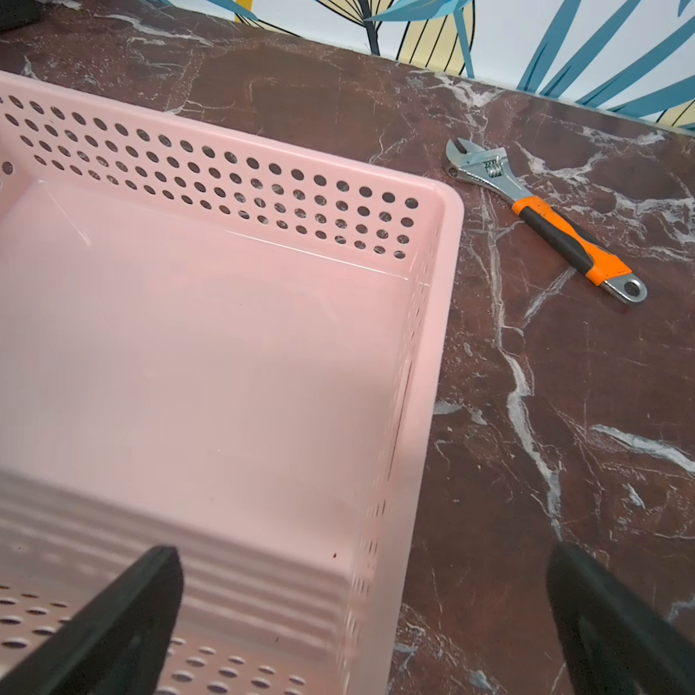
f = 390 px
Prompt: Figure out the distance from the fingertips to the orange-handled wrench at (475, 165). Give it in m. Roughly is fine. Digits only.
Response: 0.33

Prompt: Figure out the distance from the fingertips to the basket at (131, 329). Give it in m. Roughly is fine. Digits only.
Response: 0.24

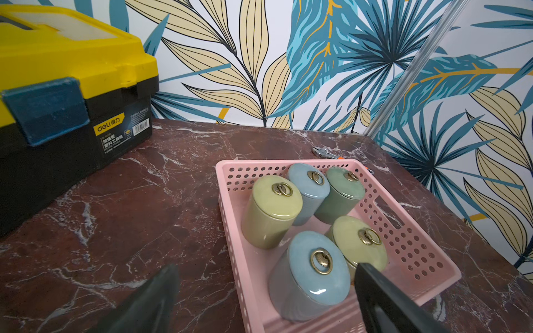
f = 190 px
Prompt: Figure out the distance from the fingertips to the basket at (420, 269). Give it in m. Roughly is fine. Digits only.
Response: 0.38

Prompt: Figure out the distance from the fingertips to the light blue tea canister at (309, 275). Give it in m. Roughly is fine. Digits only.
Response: 0.13

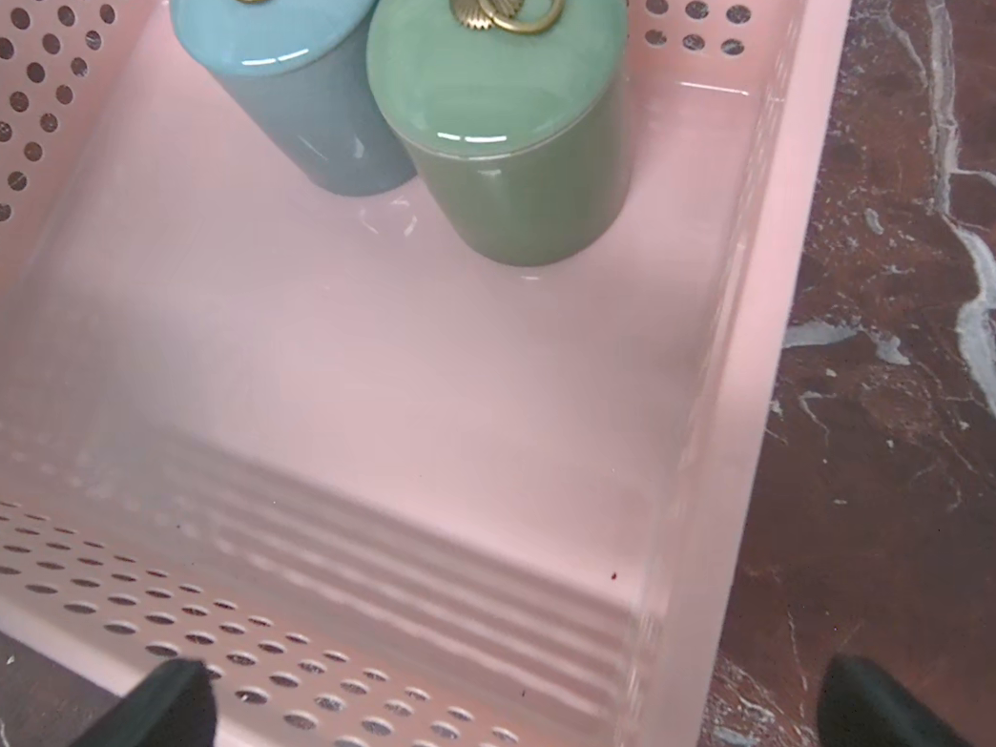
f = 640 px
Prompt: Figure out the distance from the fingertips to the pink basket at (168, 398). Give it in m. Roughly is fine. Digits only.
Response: 0.23

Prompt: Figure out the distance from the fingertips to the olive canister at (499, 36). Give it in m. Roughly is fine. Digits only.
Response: 0.15

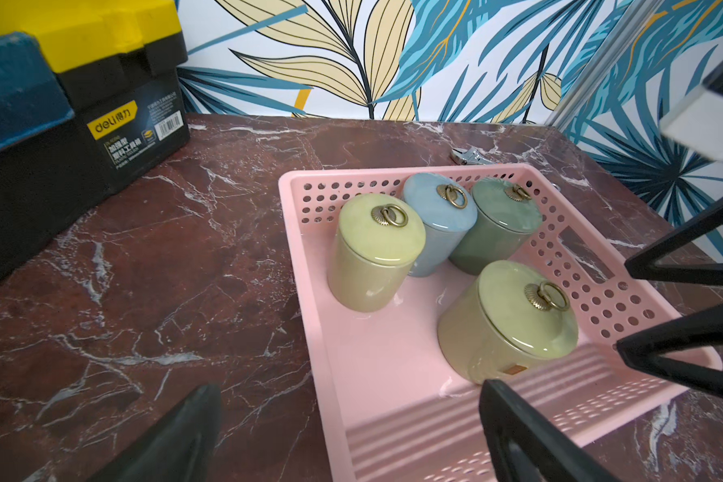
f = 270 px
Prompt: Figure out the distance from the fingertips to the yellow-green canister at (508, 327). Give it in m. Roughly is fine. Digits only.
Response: 0.16

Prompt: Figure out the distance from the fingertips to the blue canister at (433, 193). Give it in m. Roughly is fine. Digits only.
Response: 0.22

